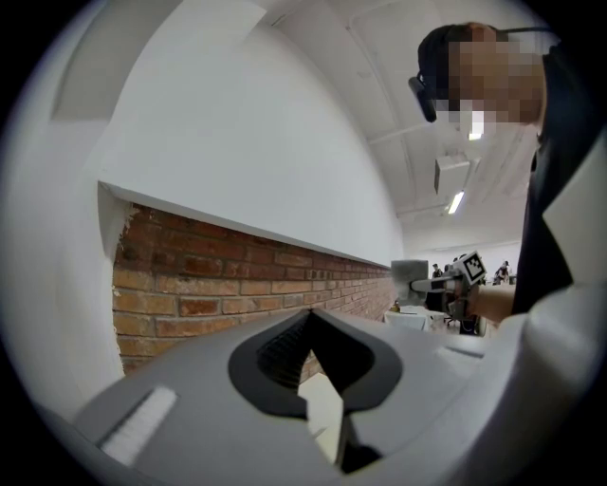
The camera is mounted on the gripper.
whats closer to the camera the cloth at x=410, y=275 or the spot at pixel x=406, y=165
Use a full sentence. Between the cloth at x=410, y=275 and the spot at pixel x=406, y=165, the one more in the foreground is the cloth at x=410, y=275.
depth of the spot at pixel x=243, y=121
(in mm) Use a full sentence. In this image, the depth of the spot at pixel x=243, y=121 is roughly 312 millimetres.
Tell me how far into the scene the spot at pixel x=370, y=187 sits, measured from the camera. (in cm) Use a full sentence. The spot at pixel x=370, y=187 is at a depth of 127.1 centimetres.
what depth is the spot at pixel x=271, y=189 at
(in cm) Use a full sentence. Looking through the camera, the spot at pixel x=271, y=189 is about 37.8 centimetres away.
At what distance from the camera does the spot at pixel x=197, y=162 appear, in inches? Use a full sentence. Seen from the camera, the spot at pixel x=197, y=162 lies at a depth of 9.1 inches.
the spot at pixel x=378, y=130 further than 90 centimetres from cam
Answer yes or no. yes
